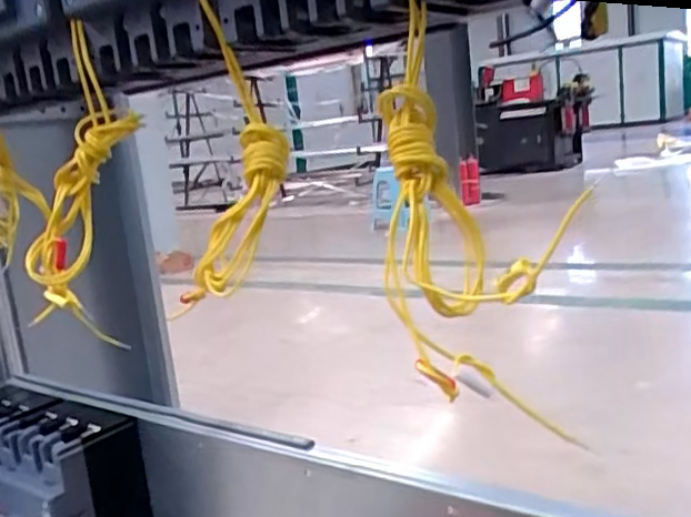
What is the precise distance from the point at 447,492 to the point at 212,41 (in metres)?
0.220

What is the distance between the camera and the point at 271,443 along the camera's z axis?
38.4cm

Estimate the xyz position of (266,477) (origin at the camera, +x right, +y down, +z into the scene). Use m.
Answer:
(-0.044, 0.121, 0.386)

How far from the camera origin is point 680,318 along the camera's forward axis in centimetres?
249.7

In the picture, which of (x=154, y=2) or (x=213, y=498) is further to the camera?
(x=213, y=498)

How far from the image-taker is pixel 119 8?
0.992ft

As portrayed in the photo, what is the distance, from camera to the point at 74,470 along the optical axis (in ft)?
1.362

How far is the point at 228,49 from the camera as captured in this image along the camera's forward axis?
272mm

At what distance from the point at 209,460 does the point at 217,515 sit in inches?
1.44

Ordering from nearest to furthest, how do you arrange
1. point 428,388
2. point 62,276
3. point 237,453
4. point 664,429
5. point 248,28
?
point 248,28, point 62,276, point 237,453, point 664,429, point 428,388

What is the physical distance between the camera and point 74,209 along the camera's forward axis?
32.0cm

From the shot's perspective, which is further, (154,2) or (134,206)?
(134,206)

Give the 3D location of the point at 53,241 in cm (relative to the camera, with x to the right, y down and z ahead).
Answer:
(-12.8, -0.8, 30.7)

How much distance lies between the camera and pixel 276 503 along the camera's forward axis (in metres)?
0.387

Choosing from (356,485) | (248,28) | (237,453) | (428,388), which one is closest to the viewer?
(248,28)

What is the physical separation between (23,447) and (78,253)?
0.610 ft

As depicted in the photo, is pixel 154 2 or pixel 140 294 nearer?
pixel 154 2

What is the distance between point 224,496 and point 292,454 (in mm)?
70

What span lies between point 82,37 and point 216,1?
0.276 feet

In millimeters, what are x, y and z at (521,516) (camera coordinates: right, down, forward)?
(75, 110, 298)

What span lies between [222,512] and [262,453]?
6.3 centimetres

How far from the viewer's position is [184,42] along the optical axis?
280mm

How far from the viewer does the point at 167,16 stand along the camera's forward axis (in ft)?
0.919
